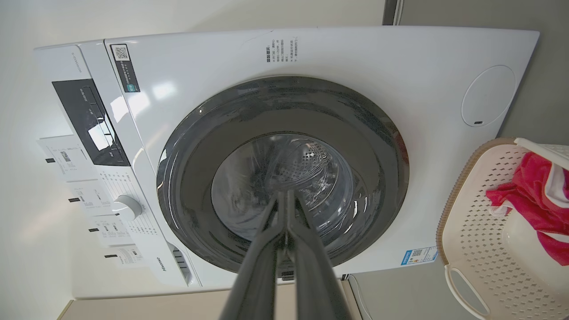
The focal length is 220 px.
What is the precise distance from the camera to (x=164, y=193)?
395 mm

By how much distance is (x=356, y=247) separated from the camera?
1.674 ft

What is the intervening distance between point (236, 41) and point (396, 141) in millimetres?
301

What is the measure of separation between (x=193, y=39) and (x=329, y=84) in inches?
8.20

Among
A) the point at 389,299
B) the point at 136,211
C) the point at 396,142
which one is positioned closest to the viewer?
the point at 396,142

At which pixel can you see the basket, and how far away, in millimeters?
(479, 230), 440 millimeters

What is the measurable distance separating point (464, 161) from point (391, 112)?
0.687 ft

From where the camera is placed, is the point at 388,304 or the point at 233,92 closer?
the point at 233,92

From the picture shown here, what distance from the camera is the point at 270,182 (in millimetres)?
488

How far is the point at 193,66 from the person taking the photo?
0.328 m

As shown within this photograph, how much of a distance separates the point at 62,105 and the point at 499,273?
84.5 centimetres

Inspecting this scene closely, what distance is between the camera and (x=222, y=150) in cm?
36.8

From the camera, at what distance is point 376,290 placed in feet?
3.441

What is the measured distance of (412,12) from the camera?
626 mm

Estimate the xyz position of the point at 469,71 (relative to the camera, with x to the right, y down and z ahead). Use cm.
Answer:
(30.2, -14.8, 34.2)

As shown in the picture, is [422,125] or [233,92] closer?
[233,92]

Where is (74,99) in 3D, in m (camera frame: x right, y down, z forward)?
(-0.349, -0.105, 0.348)

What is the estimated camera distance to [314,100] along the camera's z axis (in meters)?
0.324
